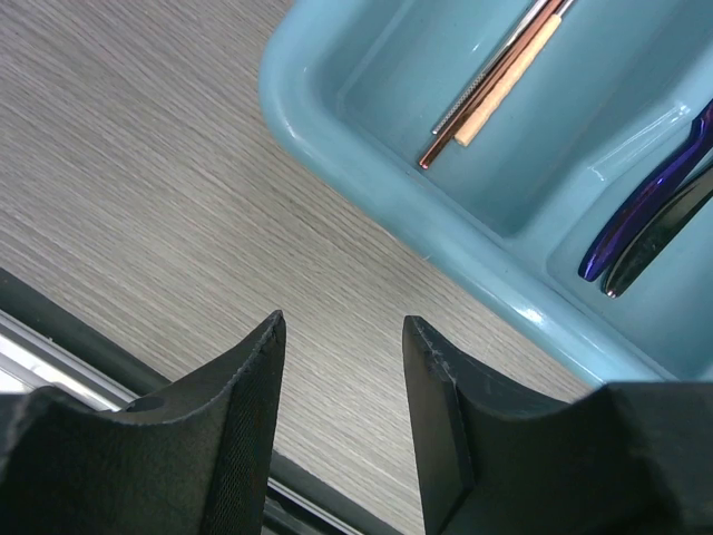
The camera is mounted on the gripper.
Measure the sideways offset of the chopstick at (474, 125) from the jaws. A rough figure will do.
Right by 67 mm
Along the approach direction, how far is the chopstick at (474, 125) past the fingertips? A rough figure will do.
About 127 mm
